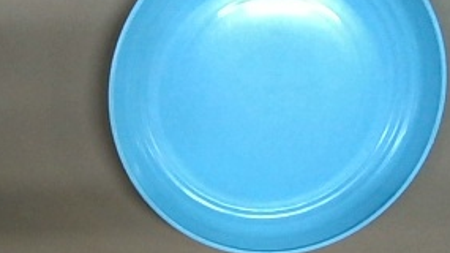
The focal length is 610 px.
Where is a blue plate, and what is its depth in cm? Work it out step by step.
Position in the image: (278, 86)
Edges: (109, 87), (446, 87)
Size in the image = 446 - 109 = 337 px
True size: about 19.7 cm
Distance = focal length * true size / size in the image = 610 * 19.7 / 337 = 35.7 cm
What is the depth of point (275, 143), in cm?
38.3
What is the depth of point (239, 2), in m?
0.35
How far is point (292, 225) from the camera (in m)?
0.39
